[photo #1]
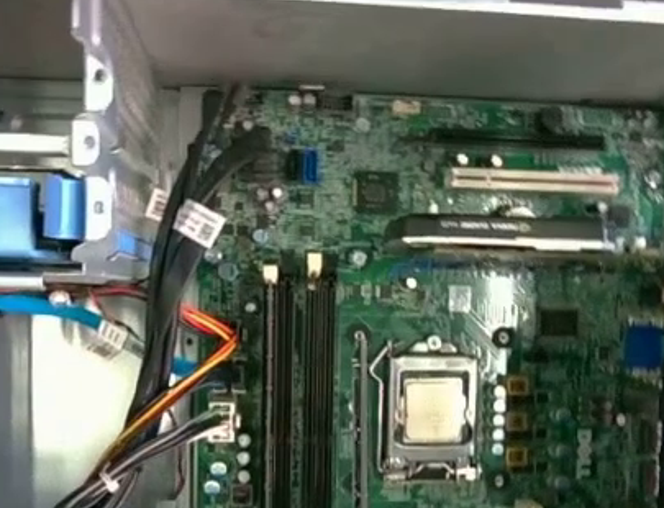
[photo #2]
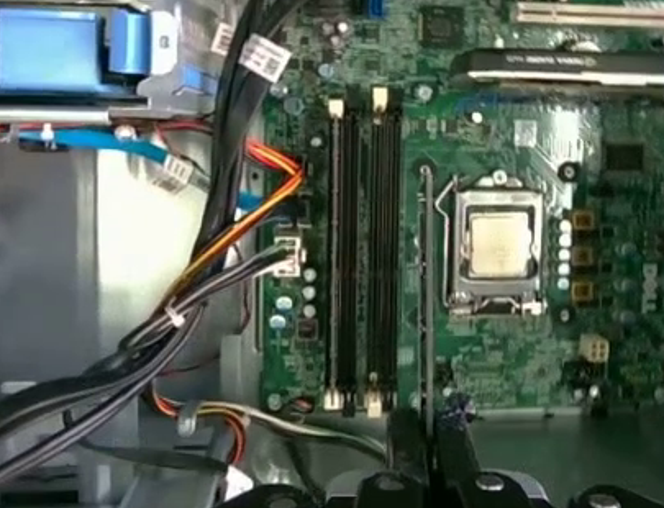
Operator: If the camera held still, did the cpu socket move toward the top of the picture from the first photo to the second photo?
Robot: Yes
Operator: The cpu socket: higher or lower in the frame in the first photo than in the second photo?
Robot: Lower
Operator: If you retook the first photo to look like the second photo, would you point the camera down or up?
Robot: Down
